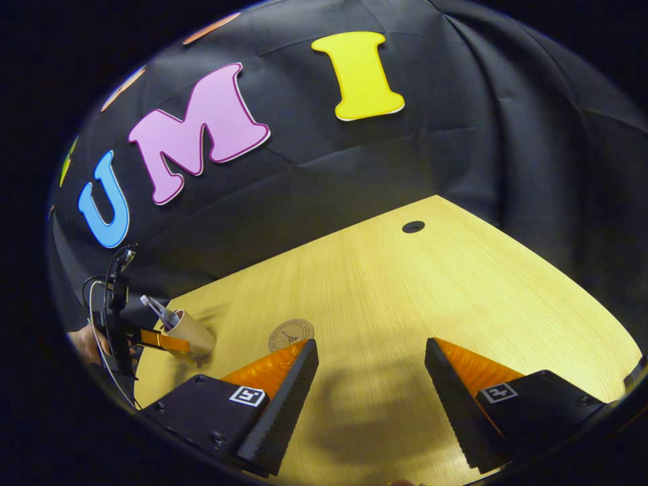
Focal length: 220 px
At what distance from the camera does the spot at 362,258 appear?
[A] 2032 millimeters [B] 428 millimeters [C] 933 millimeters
B
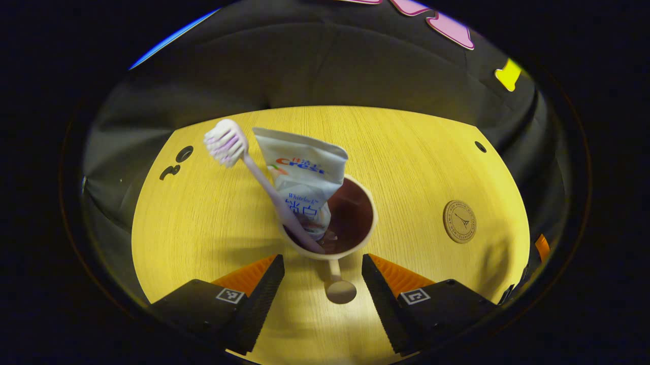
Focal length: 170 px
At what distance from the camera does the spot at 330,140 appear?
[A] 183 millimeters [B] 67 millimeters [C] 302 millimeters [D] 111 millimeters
C
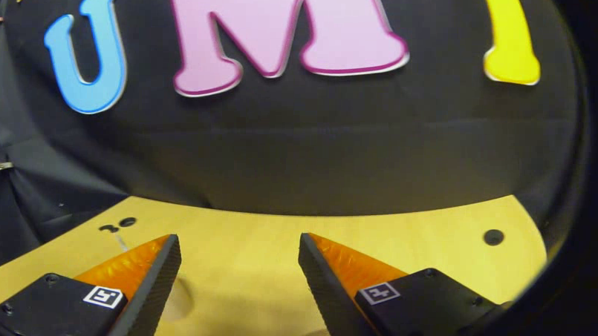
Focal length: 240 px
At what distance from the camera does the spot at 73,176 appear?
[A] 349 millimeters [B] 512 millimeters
B
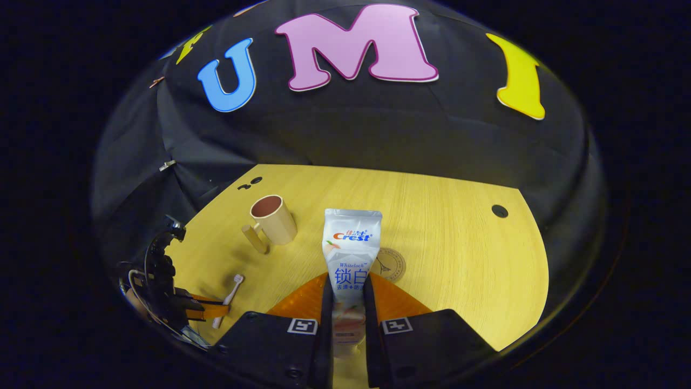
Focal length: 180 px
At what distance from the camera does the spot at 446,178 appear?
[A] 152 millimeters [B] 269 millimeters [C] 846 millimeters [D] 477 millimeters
D
